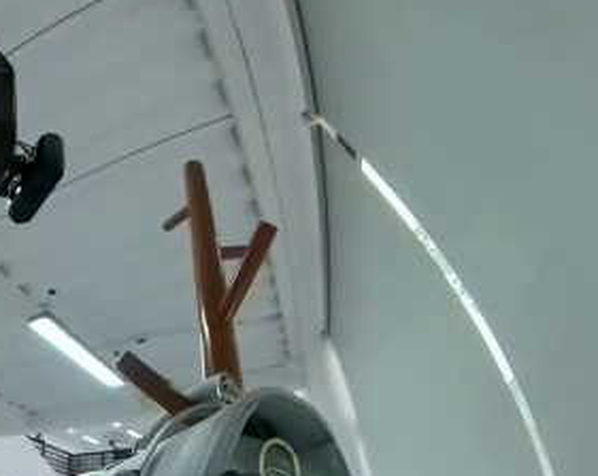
> What's the camera depth reading for point (177, 360), in feet?
about 9.6 feet
> If I'm looking through this camera, how far away is point (7, 398), in feet?
about 8.2 feet
> Pick the nearer of point (399, 258) and point (11, 358).
point (399, 258)
> quick check: point (381, 370) or point (384, 239) closer to cam?
point (384, 239)
> If I'm looking through this camera, how far away is point (186, 134), in feet?
about 5.4 feet
